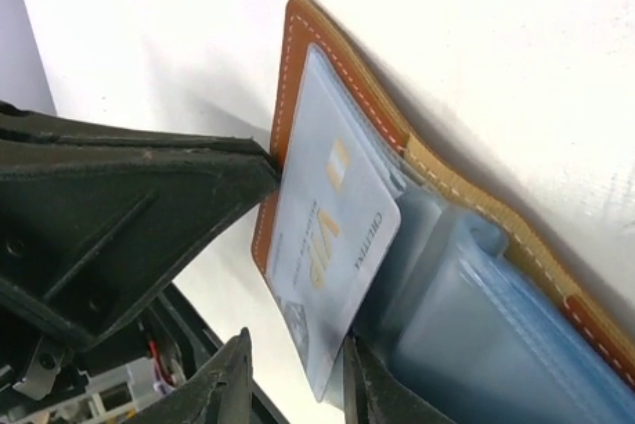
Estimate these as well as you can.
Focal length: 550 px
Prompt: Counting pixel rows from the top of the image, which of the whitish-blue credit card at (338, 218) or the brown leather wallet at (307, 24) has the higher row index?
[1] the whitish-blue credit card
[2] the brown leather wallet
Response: [1]

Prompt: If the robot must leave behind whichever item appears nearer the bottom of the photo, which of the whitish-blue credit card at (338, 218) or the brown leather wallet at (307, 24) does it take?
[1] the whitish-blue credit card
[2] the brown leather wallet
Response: [2]

